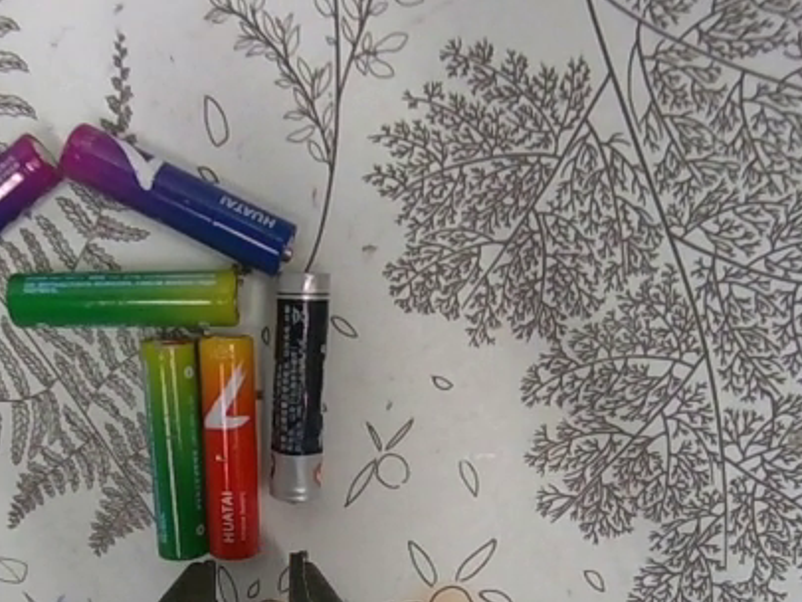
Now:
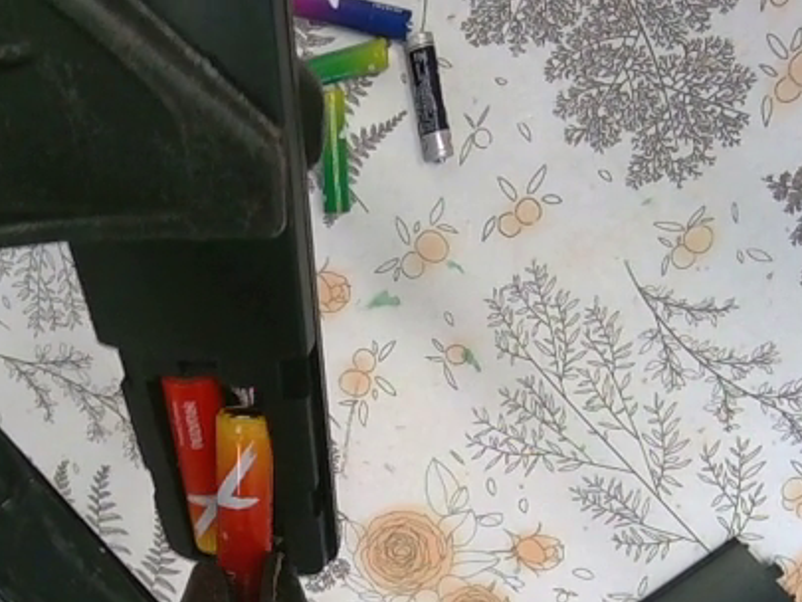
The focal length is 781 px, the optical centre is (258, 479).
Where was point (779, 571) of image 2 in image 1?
out of view
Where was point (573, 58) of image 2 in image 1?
[577, 375]
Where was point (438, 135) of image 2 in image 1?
[311, 463]
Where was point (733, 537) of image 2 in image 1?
out of view
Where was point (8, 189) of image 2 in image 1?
moved
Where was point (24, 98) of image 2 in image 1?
moved
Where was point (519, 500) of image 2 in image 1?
out of view
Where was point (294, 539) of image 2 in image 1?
moved
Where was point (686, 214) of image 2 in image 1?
out of view
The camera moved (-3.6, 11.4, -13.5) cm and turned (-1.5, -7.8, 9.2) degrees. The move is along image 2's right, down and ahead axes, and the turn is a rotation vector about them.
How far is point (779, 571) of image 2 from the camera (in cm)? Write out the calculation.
In image 1: out of view, so can't triangulate
Depth by eye ~ 30.4 cm
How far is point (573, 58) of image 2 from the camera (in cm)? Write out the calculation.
In image 1: (577, 375)
Lens distortion: small
Without the rotation = (577, 375) rotated by (1.5, 7.8, -9.2) degrees = (686, 284)
Shift in y = 284 - 58 = 226 px
Pixels from centre = 284 - 479 = -195 px
Depth = (focal length * move down - pixels from centre * move ahead) / shift = (781 * 11.4 - (-195) * (-13.5)) / 226 = (8903.4 - 2632.5) / 226 = 6270.9 / 226 = 27.7 cm
